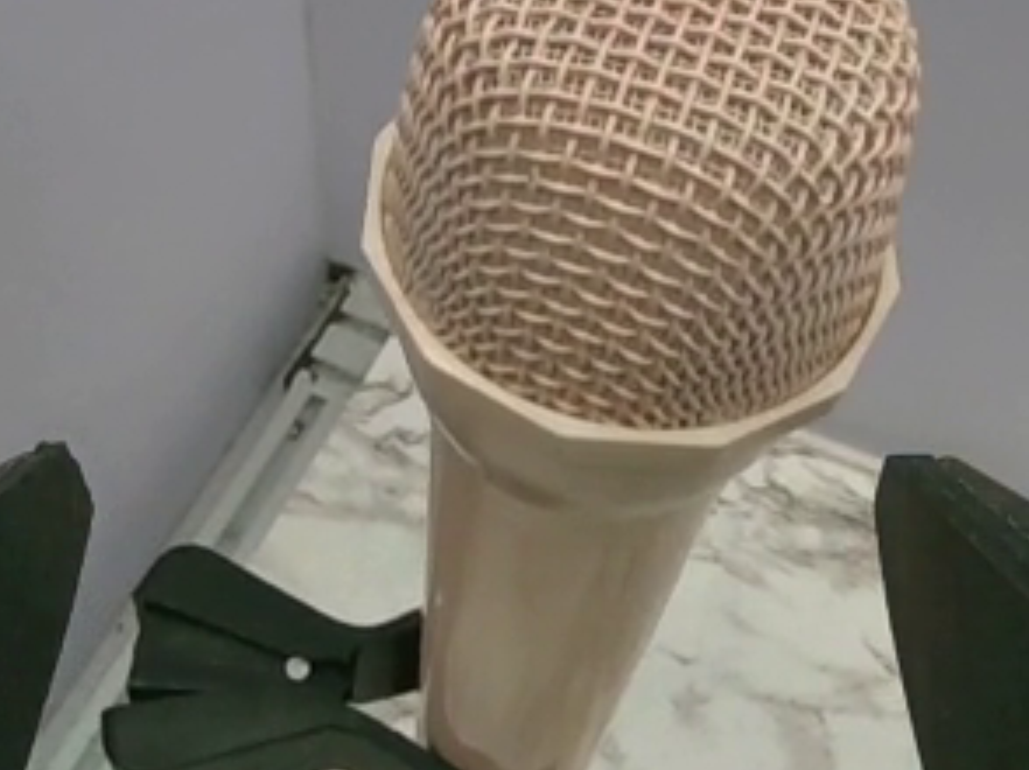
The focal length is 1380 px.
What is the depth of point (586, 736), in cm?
20.7
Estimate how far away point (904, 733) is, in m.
0.558
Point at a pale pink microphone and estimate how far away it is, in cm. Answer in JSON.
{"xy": [645, 155], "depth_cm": 10.1}
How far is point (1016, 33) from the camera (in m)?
0.444
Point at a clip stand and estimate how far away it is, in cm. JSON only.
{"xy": [225, 687], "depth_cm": 22.7}
